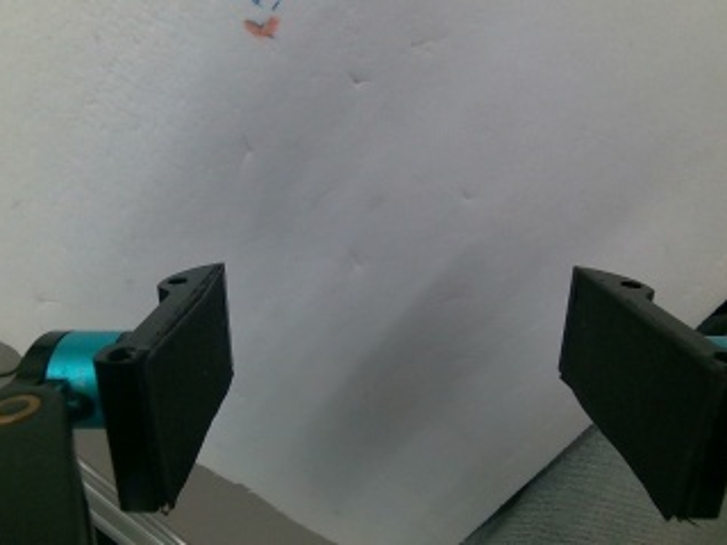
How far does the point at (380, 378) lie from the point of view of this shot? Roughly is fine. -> 16 centimetres
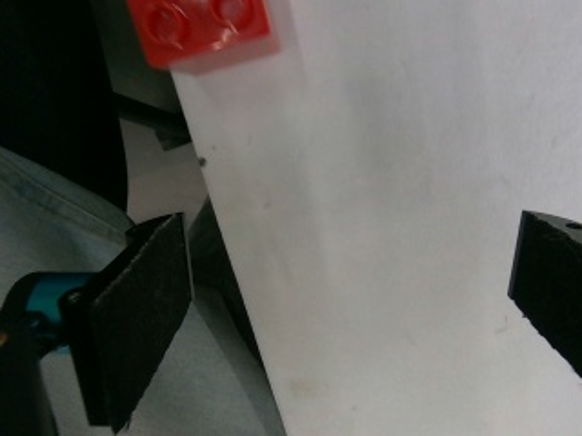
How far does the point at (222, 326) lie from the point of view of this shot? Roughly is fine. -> 21 centimetres
